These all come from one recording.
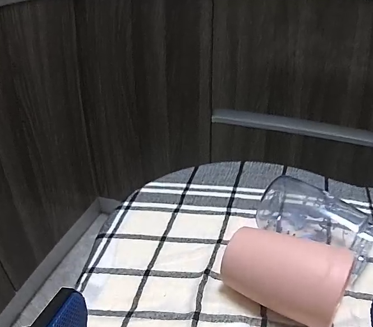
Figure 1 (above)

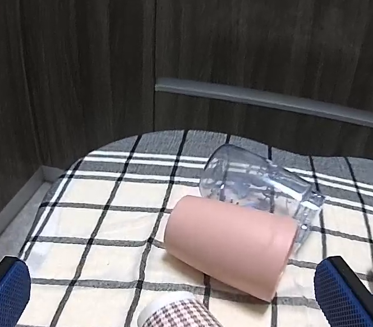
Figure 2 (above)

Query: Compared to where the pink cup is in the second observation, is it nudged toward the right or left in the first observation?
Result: right
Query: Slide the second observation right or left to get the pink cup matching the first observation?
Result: right
